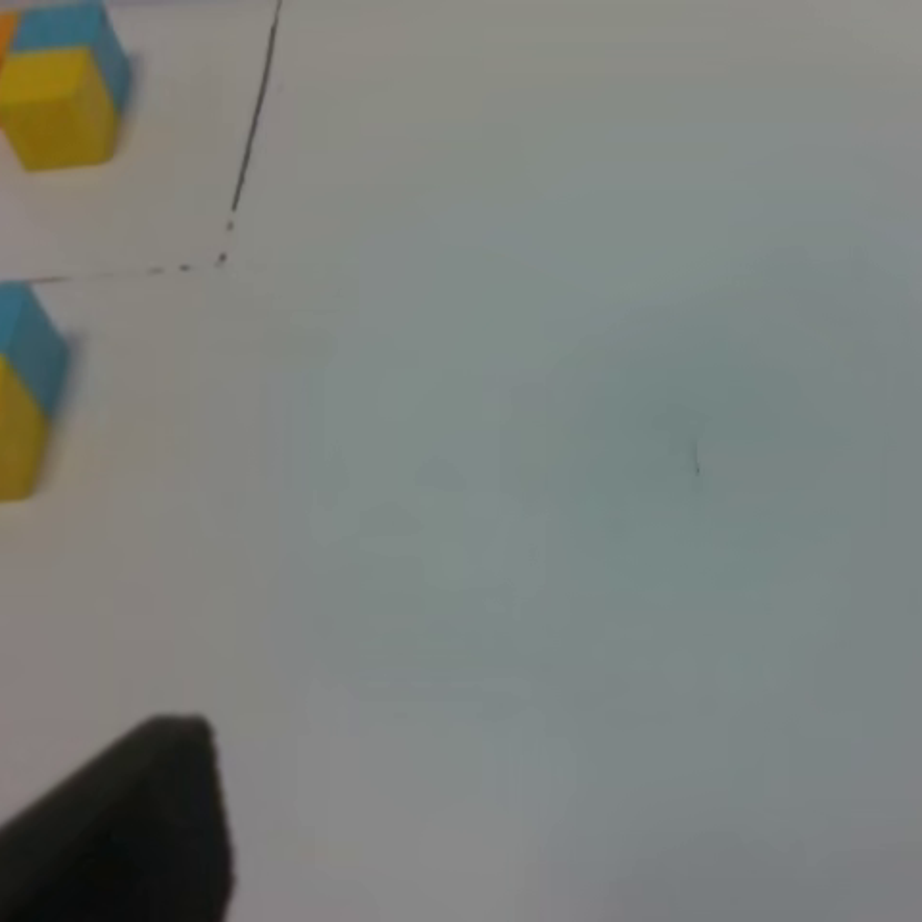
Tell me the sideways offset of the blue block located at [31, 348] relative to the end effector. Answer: left 21.4cm
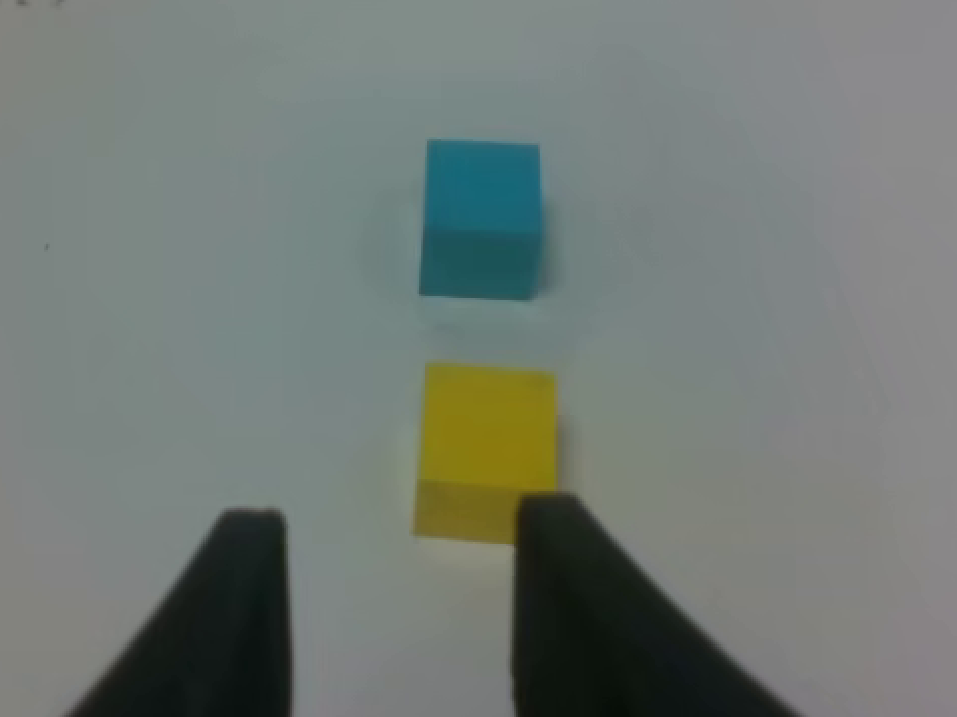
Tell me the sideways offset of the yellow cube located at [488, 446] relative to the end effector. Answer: right 4.4cm
